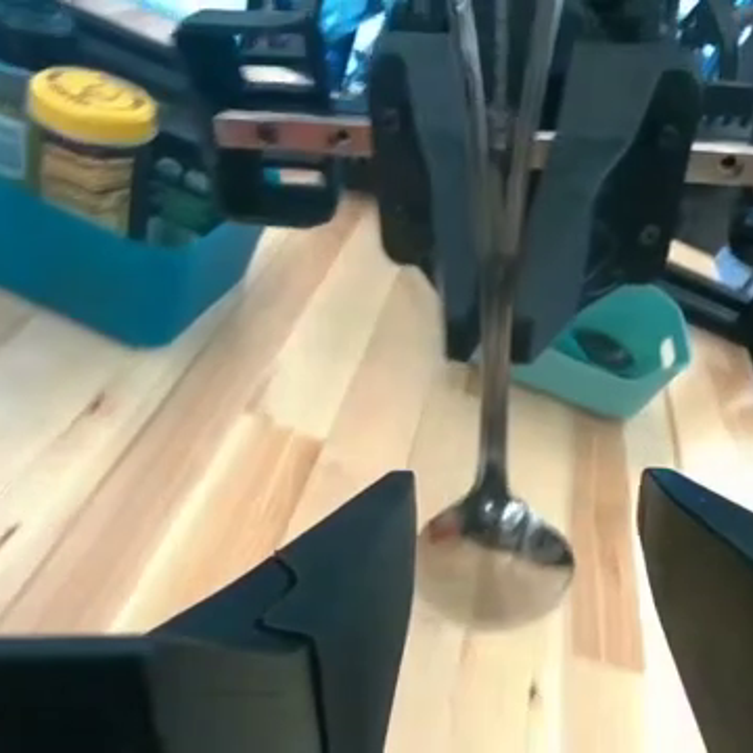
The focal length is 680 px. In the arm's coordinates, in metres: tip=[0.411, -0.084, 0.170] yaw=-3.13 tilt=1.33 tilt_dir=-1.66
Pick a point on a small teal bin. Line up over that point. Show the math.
Small teal bin: at (632, 314)
Spot straight below the gripper: below the image
Offset right in the image ≈ 0.158 m
Offset up in the image ≈ 0.361 m
Image right, in the arm's axes = (cos(yaw), sin(yaw)) = (cos(-3.13), sin(-3.13)) = (-1.000, -0.012)
Image up, in the arm's axes = (-sin(yaw), cos(yaw)) = (0.012, -1.000)
Move = offset right * image right + offset up * image up = 0.158 * (-1.000, -0.012) + 0.361 * (0.012, -1.000) = (-0.154, -0.363) m
Goal = tip + move = (0.411, -0.084) + (-0.154, -0.363) = (0.257, -0.447) m
Length of the move = sqrt((-0.154)^2 + (-0.363)^2) = 0.394 m
Lined up before moving (within 0.02 m)? 0.394 >= 0.02, so no
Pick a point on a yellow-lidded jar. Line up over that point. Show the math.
Yellow-lidded jar: at (93, 113)
Spot straight below the gripper: below the image
Offset right in the image ≈ -0.164 m
Offset up in the image ≈ 0.218 m
Image right, in the arm's axes = (cos(yaw), sin(yaw)) = (cos(-3.13), sin(-3.13)) = (-1.000, -0.012)
Image up, in the arm's axes = (-sin(yaw), cos(yaw)) = (0.012, -1.000)
Move = offset right * image right + offset up * image up = -0.164 * (-1.000, -0.012) + 0.218 * (0.012, -1.000) = (0.167, -0.216) m
Goal = tip + move = (0.411, -0.084) + (0.167, -0.216) = (0.578, -0.300) m
Length of the move = sqrt(0.167^2 + (-0.216)^2) = 0.273 m
Lined up before moving (within 0.02 m)? 0.273 >= 0.02, so no
